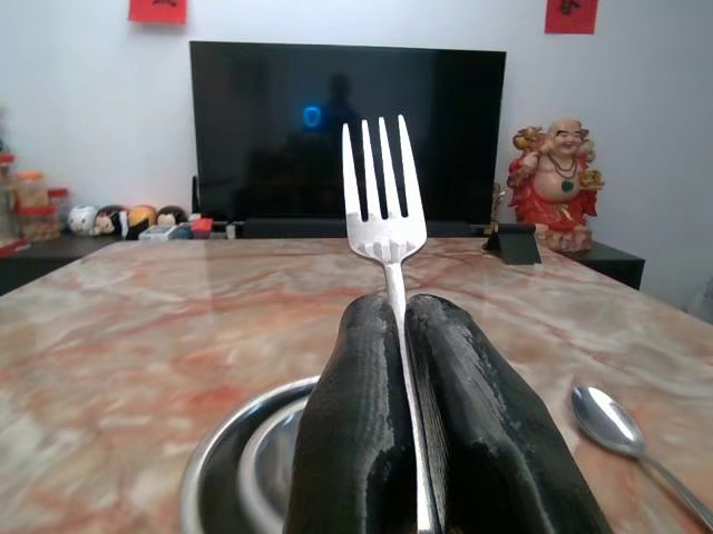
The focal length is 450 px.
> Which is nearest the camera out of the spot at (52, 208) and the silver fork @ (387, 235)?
the silver fork @ (387, 235)
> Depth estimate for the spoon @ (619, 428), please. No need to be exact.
approx. 30 centimetres
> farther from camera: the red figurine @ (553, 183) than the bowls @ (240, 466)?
yes
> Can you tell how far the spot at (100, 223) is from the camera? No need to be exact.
approx. 162 centimetres
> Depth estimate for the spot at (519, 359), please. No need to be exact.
approx. 43 centimetres
